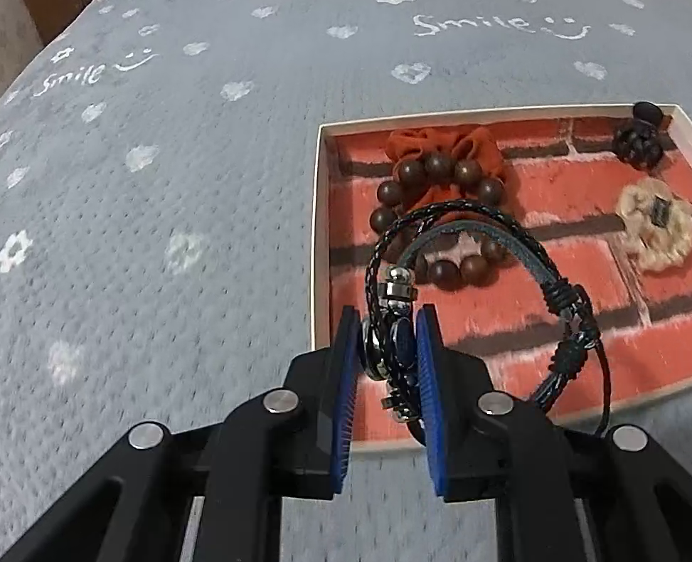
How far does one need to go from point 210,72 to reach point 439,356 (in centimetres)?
48.3

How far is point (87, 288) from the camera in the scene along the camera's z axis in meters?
0.309

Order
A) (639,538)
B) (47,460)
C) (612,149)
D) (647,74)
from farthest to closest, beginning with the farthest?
(647,74)
(612,149)
(47,460)
(639,538)

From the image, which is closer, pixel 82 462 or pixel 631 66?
pixel 82 462

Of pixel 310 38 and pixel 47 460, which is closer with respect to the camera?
pixel 47 460

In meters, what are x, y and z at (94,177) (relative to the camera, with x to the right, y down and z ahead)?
(-0.254, -0.092, 0.381)

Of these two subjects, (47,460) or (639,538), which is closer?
(639,538)

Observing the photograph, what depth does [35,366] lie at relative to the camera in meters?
0.273

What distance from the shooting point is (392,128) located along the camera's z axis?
0.326 meters

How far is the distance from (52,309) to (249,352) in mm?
181

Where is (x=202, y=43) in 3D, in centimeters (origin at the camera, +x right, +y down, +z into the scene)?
(-20.3, -31.0, 51.0)

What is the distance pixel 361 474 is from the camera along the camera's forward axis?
22.5 cm

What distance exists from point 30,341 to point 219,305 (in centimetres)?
17.3

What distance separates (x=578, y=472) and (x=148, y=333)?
28.0 centimetres

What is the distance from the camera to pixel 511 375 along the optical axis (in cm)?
23.9

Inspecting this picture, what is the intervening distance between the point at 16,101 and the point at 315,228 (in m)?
0.637

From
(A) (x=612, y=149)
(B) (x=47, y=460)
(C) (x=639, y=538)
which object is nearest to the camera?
(C) (x=639, y=538)

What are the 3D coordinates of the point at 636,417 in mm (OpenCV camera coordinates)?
(166, 88, 210)

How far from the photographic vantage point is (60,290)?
31.0 centimetres

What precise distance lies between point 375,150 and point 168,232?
0.589 feet

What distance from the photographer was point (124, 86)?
476mm

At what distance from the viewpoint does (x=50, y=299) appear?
1.004 feet

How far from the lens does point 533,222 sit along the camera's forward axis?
0.954ft
